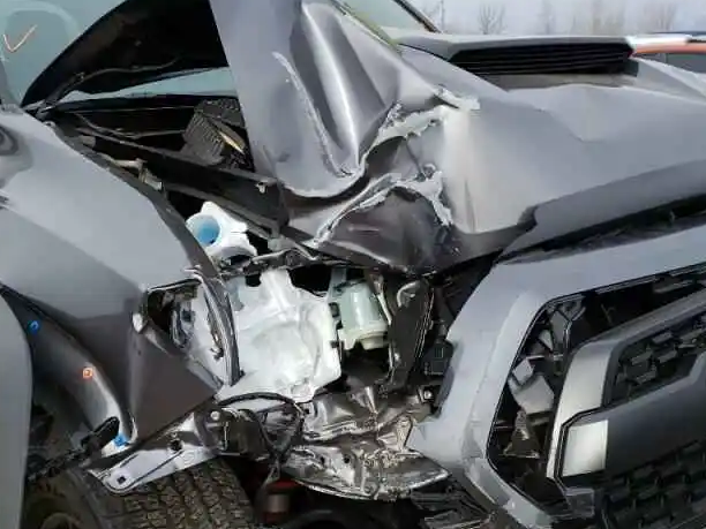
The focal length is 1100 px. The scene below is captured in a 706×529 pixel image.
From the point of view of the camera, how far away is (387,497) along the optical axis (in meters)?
1.92

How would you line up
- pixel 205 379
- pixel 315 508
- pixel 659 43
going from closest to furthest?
pixel 205 379, pixel 315 508, pixel 659 43

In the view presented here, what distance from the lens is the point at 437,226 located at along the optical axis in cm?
191

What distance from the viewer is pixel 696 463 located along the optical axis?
198 centimetres

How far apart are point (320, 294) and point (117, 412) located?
44 cm

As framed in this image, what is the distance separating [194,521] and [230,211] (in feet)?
1.98

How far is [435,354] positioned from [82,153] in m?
0.84

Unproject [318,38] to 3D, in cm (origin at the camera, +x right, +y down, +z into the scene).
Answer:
(-6, -41, 206)

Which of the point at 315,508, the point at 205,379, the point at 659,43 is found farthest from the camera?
the point at 659,43

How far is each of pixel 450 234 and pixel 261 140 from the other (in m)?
0.41

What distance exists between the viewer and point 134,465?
195cm

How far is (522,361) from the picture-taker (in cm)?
192

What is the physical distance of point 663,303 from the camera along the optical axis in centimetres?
210

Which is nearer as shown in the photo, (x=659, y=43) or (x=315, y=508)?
(x=315, y=508)

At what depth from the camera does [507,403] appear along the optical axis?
1903 mm

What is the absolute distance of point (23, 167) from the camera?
7.44 ft

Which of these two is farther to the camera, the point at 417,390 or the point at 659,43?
the point at 659,43

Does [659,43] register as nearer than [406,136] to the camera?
No

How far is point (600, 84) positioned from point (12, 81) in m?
1.36

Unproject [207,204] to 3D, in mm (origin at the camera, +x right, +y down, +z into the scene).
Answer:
(-288, -117, 2167)

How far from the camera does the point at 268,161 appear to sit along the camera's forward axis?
2035mm

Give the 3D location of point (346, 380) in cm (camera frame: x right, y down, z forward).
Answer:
(-1, 22, 204)

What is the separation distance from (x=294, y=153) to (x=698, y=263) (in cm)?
78
